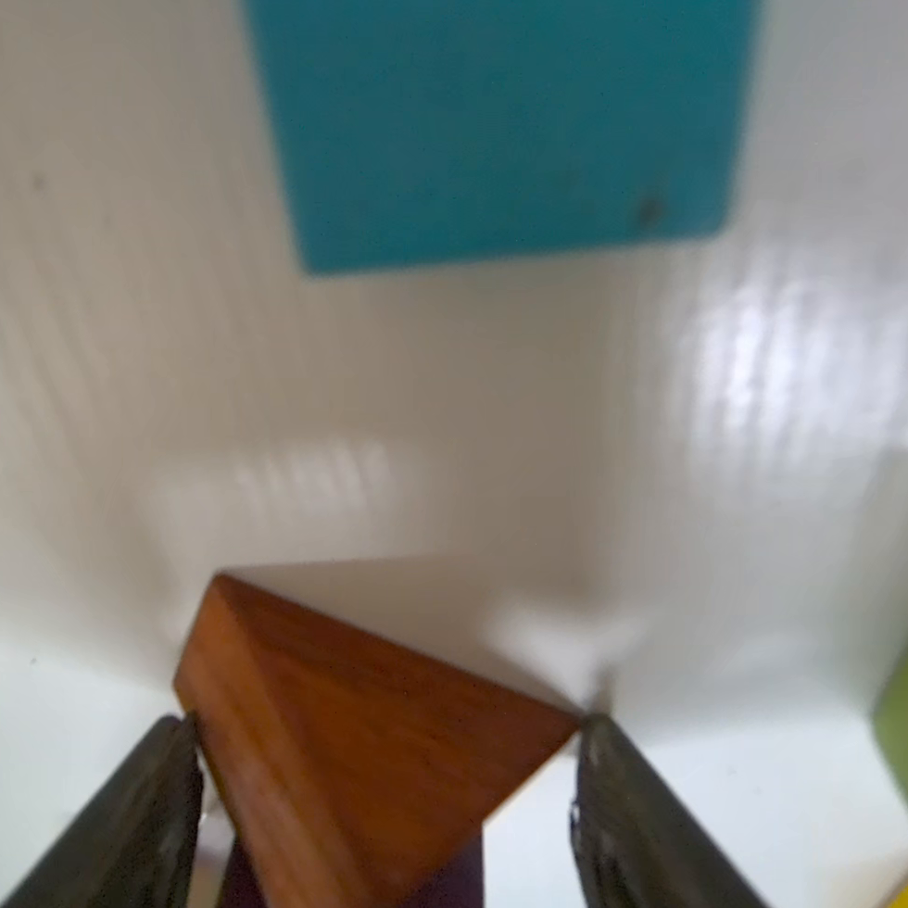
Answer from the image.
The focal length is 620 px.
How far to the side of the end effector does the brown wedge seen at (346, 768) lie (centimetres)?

left 0.5

